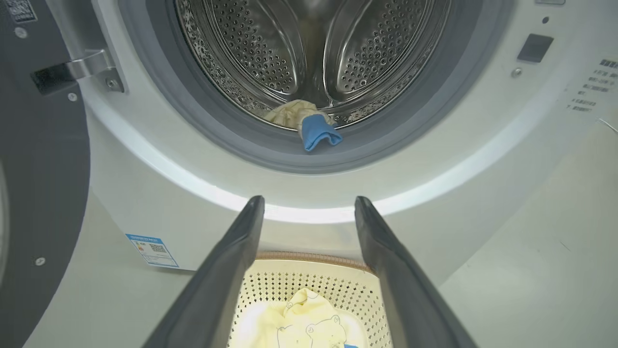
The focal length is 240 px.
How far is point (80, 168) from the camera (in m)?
0.216
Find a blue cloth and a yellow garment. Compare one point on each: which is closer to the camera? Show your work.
Blue cloth: at (318, 131), depth ~ 29.7 cm
Yellow garment: at (299, 323), depth ~ 40.2 cm
Depths: 29.7 < 40.2
Closer to the camera: blue cloth
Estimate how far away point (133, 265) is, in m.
0.490
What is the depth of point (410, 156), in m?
0.275
